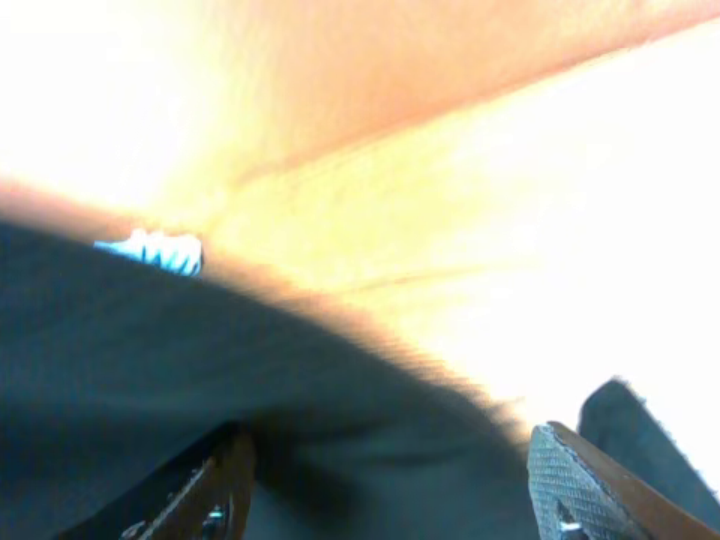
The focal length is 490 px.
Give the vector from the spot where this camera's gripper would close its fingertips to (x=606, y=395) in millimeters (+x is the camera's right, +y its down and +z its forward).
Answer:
(128, 33, 160)

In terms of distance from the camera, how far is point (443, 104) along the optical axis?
1.396 ft

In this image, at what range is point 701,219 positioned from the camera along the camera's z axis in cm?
26.9

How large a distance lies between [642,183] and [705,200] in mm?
38

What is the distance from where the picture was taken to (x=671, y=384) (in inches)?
9.48

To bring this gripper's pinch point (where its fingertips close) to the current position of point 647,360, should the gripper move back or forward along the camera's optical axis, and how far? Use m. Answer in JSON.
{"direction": "forward", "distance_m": 0.157}

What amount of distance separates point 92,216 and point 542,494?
0.699 metres

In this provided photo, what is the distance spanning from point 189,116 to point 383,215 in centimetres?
21.4

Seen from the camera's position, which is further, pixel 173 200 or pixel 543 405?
pixel 173 200

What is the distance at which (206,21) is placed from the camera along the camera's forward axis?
37.4cm

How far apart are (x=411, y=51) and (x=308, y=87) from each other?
0.097 m

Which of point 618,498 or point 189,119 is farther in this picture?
point 189,119

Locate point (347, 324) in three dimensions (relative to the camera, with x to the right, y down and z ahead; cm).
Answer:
(-0.9, 4.2, 37.9)

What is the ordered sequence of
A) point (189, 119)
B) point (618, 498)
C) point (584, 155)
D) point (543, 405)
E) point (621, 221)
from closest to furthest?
1. point (618, 498)
2. point (543, 405)
3. point (621, 221)
4. point (584, 155)
5. point (189, 119)

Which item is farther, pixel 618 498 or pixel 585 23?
pixel 585 23

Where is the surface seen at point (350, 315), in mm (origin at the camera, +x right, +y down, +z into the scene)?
(-7, 35, 381)

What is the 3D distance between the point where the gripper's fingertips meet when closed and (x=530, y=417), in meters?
0.206

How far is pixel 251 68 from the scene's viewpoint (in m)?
0.410

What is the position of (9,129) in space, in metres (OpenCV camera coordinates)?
(-0.352, -0.141, 0.508)

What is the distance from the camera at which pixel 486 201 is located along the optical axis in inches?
14.19

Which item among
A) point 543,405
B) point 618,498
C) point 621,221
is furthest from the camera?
point 621,221

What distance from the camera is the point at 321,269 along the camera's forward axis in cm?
42.4

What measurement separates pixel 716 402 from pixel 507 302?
125 mm

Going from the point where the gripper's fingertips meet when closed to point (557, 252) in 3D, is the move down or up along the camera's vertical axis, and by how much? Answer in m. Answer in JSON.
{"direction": "up", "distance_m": 0.046}

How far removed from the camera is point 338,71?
405mm

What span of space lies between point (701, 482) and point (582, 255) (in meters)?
0.138

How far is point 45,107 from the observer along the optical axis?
0.473m
